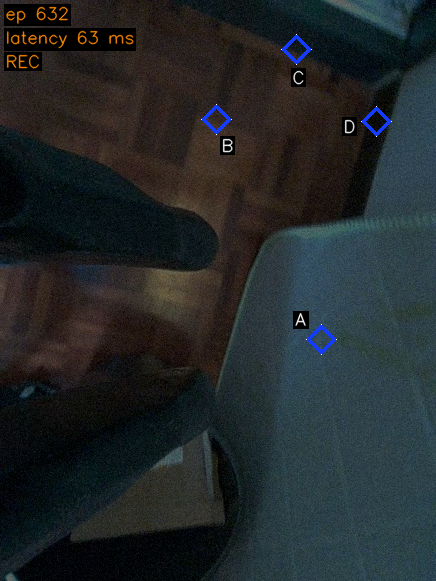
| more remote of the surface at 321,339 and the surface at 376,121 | the surface at 376,121 |
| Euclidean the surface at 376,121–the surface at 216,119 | 31.6 cm |
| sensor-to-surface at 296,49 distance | 68.7 cm |
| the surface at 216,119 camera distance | 68.2 cm |
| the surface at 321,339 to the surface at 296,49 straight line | 58.4 cm |
